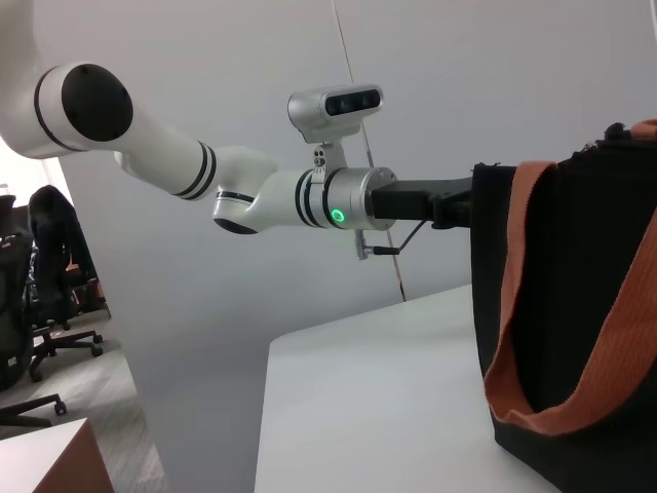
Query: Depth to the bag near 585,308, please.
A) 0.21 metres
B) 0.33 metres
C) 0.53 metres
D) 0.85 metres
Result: B
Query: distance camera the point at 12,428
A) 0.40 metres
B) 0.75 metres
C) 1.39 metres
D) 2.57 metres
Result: D
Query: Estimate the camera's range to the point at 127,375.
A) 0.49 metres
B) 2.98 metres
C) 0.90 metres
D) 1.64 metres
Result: B
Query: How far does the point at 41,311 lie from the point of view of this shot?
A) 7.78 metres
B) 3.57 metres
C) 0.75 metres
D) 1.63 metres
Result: B
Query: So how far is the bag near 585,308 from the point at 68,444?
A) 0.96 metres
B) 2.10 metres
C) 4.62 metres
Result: A
